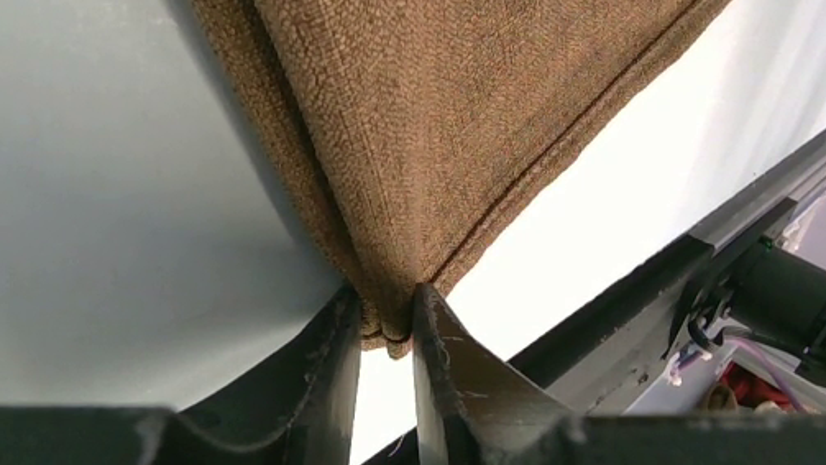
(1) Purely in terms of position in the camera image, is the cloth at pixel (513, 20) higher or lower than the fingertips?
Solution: higher
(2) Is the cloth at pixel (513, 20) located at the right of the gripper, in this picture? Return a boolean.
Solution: true
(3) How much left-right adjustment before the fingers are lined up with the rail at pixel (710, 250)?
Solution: 20.6 cm right
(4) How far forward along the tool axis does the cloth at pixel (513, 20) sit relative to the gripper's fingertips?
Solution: ~4.3 cm
